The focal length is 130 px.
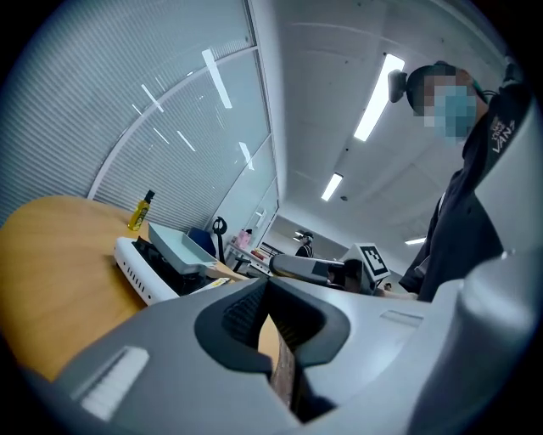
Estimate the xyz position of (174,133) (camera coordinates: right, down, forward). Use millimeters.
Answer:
(-615, -524, 613)

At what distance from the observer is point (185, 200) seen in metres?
0.960

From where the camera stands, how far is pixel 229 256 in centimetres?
218.0

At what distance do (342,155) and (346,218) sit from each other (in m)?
2.377

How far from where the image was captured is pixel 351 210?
376.1cm

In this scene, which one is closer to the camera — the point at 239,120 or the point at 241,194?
the point at 239,120

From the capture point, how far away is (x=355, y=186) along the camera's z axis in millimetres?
3065

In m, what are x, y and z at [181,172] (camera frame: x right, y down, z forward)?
(-0.663, -0.323, 0.813)

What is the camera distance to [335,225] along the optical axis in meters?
4.404

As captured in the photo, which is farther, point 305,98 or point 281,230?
point 281,230

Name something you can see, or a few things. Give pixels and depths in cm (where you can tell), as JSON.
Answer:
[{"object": "stove", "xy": [137, 267]}, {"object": "pan", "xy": [183, 247], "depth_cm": 42.3}]

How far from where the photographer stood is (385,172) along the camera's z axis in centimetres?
231.9

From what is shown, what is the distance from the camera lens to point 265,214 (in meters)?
3.419

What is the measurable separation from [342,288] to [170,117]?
105.8 cm

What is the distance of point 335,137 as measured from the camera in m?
2.270

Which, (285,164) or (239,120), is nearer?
(239,120)

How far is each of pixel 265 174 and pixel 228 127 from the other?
124.2 centimetres

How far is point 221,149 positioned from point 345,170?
2.969 metres
